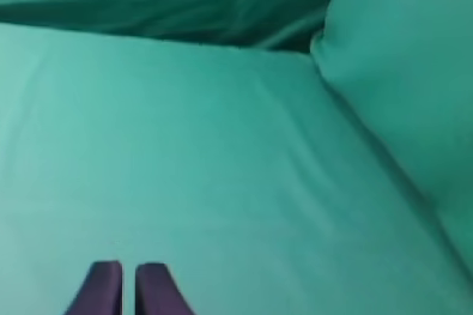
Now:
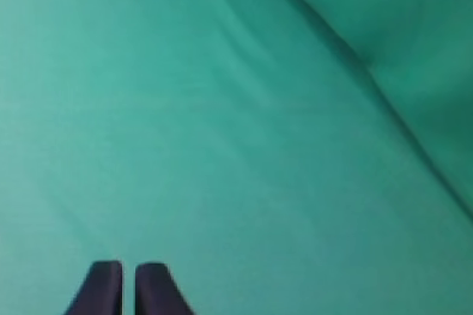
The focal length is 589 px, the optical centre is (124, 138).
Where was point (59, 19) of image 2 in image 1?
[137, 131]
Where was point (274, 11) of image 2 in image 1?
[343, 142]
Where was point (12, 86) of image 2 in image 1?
[90, 192]
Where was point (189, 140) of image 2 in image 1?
[253, 265]
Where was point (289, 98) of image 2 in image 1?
[354, 233]
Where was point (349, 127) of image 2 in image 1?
[413, 271]
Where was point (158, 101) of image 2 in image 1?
[225, 221]
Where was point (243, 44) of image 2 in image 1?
[311, 173]
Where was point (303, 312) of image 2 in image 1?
out of view
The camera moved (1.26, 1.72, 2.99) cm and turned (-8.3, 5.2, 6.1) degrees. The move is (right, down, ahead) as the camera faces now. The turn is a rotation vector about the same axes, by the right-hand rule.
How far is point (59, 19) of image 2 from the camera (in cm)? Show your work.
Same point in image 1: (137, 131)
Lens distortion: small
Without the rotation = (137, 131) rotated by (8.3, -5.2, -6.1) degrees = (78, 46)
Parallax in y = 46 - 19 = 27 px
Pixels from centre = 46 - 138 = -92 px
Depth = (focal length * move down - pixels from centre * move ahead) / parallax = (589 * 1.72 - (-92) * 2.99) / 27 = (1013.08 - (-275.08)) / 27 = 1288.16 / 27 = 47.7 cm
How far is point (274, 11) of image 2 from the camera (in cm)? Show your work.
Same point in image 1: (343, 142)
Lens distortion: small
Without the rotation = (343, 142) rotated by (8.3, -5.2, -6.1) degrees = (281, 37)
Parallax in y = 37 - 11 = 26 px
Pixels from centre = 37 - 138 = -101 px
Depth = (focal length * move down - pixels from centre * move ahead) / parallax = (589 * 1.72 - (-101) * 2.99) / 26 = (1013.08 - (-301.99)) / 26 = 1315.07 / 26 = 50.6 cm
